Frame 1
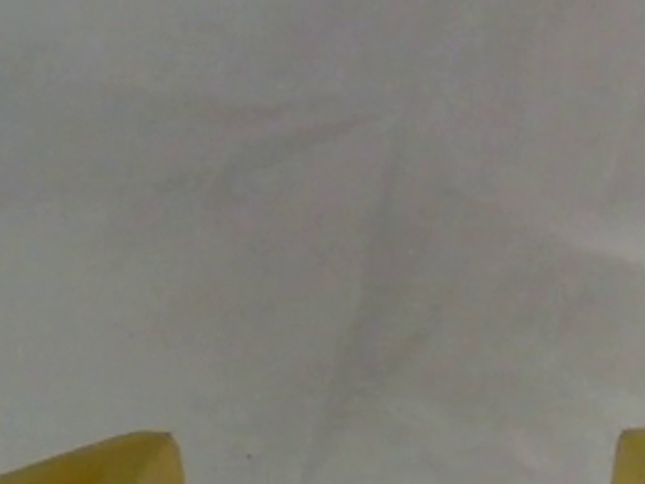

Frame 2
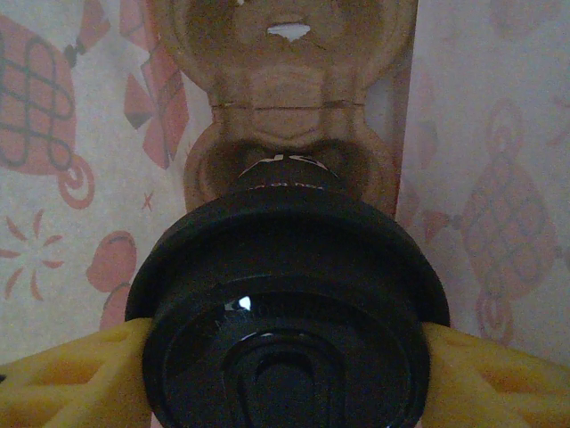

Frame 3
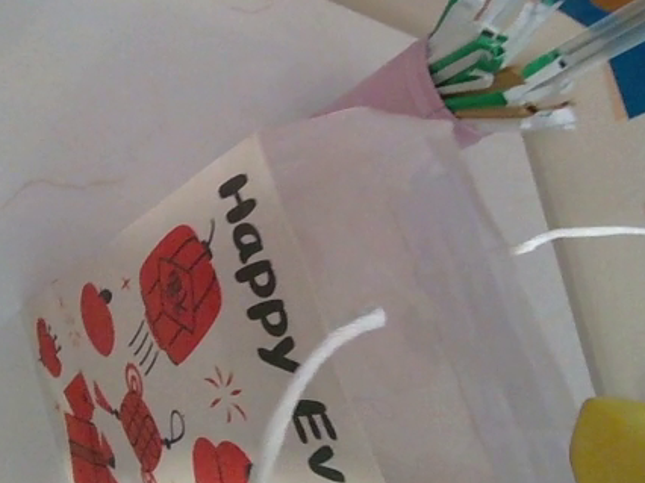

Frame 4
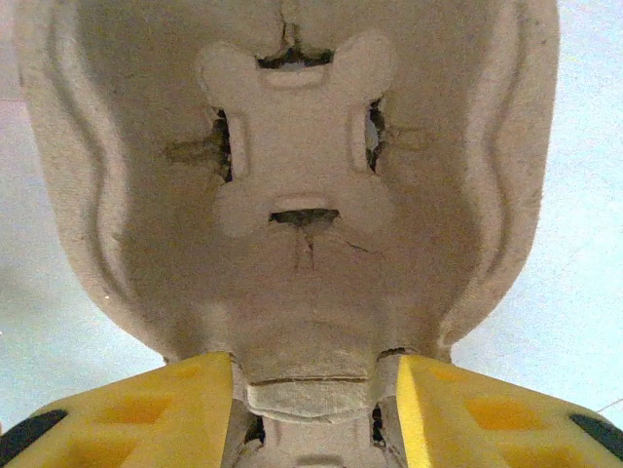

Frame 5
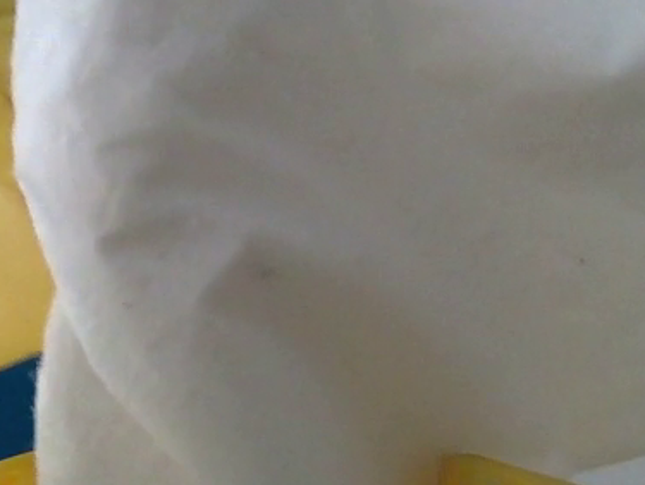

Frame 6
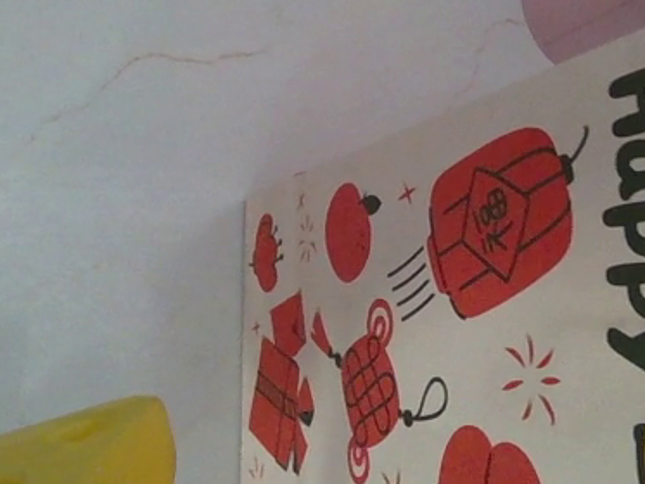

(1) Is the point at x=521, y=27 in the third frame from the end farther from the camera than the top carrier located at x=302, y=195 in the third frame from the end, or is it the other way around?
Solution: The top carrier located at x=302, y=195 in the third frame from the end
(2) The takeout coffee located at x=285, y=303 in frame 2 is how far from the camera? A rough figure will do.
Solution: 7 cm
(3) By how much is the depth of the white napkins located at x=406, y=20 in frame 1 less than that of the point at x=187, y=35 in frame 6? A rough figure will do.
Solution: 23 cm
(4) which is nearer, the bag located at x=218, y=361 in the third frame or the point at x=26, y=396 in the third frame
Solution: The bag located at x=218, y=361 in the third frame
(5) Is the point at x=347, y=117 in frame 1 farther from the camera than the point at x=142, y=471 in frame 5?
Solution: Yes
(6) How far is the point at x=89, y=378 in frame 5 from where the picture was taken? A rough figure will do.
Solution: 6 cm
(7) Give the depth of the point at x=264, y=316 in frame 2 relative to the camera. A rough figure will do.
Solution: 7 cm
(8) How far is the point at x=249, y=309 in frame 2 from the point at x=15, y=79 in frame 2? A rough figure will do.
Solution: 7 cm
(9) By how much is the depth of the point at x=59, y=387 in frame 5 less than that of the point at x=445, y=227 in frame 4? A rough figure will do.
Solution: 3 cm
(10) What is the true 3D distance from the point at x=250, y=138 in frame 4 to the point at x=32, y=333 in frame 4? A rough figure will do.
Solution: 14 cm
